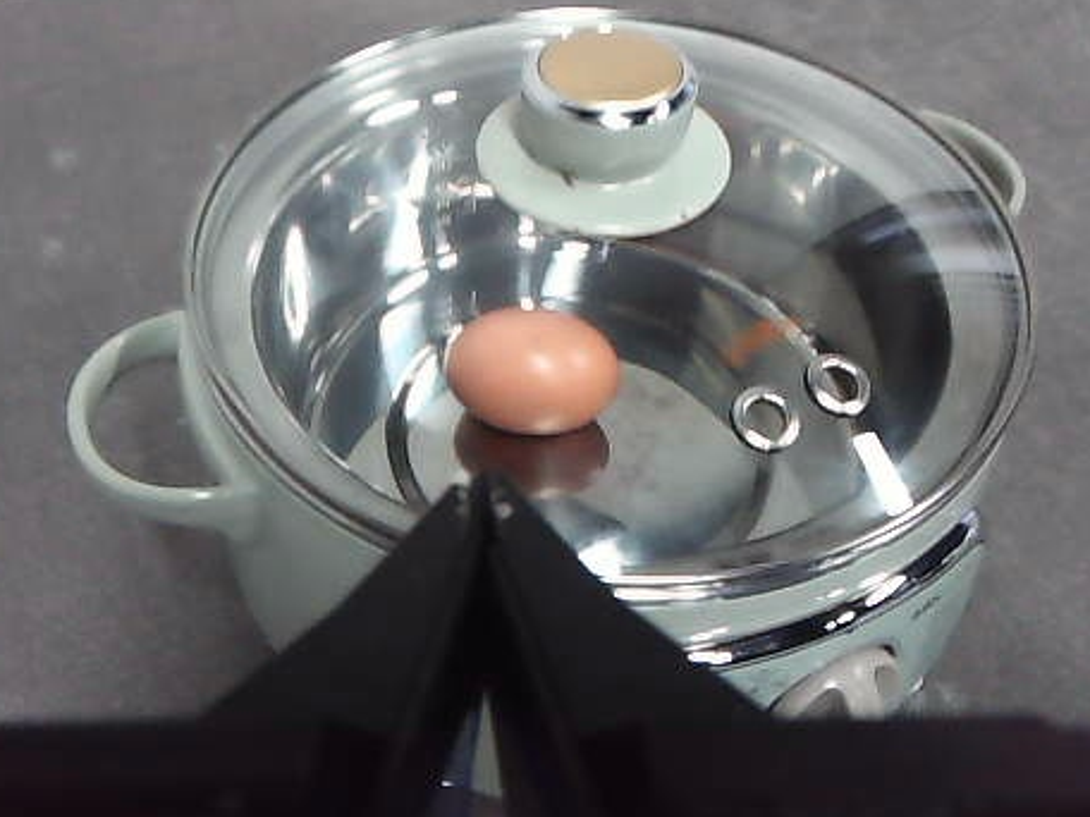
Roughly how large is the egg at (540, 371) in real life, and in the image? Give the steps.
Actual span ≈ 5.7 cm
Edge pixels: (445, 371), (617, 371)
Span in the image = 617 - 445 = 172 px
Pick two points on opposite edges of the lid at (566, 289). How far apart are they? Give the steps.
Actual span ≈ 23.1 cm
Edge pixels: (199, 219), (1025, 378)
Span in the image = sqrt((1025 - 199)^2 + (378 - 219)^2) = 841 px
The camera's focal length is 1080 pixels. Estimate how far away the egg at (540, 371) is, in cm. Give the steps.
Distance from the camera = focal length * actual span / span in the image = 1080 * 5.7 / 172 = 35.8 cm
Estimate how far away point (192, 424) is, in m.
0.294
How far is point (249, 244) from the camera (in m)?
0.330
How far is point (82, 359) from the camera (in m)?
0.472
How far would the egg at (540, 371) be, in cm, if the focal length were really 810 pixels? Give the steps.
Distance from the camera = focal length * actual span / span in the image = 810 * 5.7 / 172 = 26.8 cm
